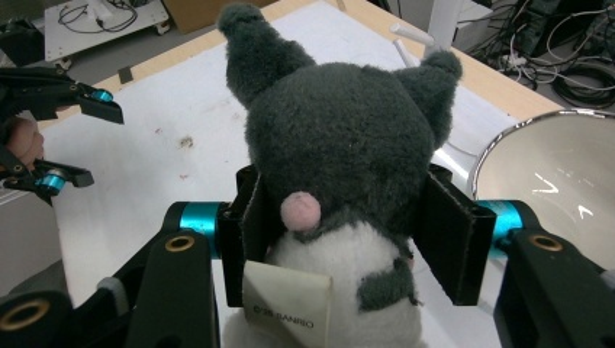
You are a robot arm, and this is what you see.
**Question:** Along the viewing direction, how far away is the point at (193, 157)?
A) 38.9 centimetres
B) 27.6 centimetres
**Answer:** A) 38.9 centimetres

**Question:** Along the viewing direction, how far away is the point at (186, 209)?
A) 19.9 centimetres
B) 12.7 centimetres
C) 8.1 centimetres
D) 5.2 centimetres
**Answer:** C) 8.1 centimetres

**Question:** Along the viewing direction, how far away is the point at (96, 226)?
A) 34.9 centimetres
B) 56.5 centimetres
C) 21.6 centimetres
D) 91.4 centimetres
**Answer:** A) 34.9 centimetres

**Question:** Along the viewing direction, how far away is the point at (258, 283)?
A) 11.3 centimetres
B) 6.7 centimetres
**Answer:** B) 6.7 centimetres

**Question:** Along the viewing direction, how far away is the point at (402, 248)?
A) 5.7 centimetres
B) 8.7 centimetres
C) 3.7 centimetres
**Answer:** B) 8.7 centimetres

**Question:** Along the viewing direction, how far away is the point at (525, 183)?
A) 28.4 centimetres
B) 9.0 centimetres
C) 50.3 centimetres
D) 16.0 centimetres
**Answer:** A) 28.4 centimetres

